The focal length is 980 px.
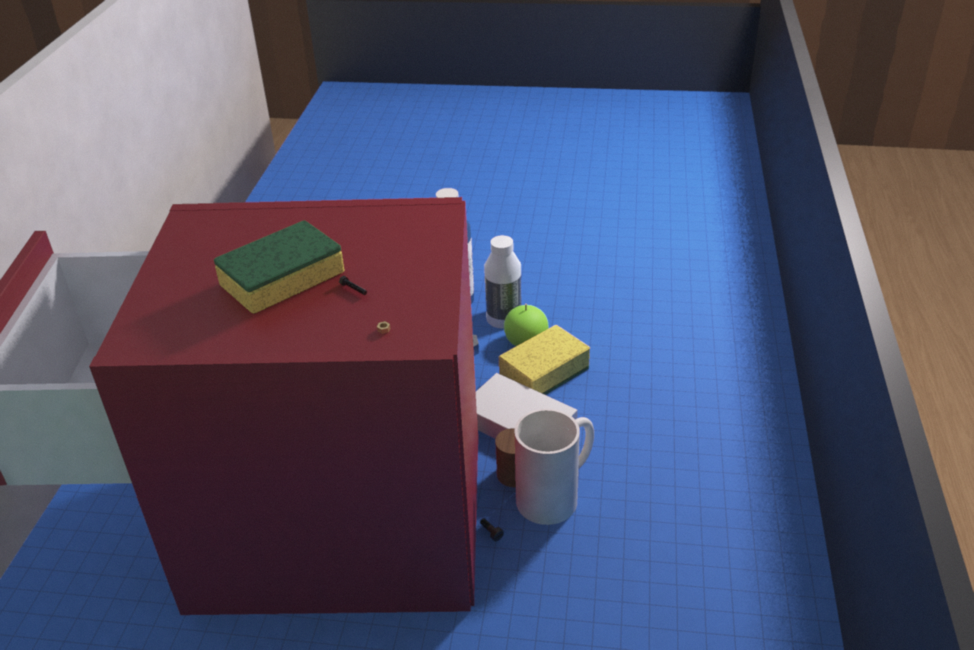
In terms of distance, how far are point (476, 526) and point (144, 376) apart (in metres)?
0.430

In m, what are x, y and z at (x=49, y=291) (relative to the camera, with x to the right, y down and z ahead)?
(-0.446, -0.034, 0.999)

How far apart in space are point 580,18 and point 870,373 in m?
1.198

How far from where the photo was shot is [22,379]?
939 millimetres

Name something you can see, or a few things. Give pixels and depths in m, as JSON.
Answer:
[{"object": "mug", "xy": [549, 470], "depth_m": 1.036}, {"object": "bolt", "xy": [492, 530], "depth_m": 1.070}]

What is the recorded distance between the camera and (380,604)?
39.17 inches

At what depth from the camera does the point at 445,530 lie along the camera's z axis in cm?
92.4

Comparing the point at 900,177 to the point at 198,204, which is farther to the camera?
the point at 900,177

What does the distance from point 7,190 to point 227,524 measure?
616 millimetres

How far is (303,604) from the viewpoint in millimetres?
996

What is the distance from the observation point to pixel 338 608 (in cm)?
99.9

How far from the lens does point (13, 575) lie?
1057 mm

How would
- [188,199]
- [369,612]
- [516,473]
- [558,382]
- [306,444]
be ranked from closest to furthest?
1. [306,444]
2. [369,612]
3. [516,473]
4. [558,382]
5. [188,199]

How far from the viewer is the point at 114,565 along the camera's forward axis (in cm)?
106.3

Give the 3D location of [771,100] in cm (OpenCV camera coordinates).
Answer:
(47.8, -37.8, 164.6)

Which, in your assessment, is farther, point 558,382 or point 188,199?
point 188,199

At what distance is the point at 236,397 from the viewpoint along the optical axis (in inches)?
32.46

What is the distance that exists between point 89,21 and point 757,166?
1105 mm
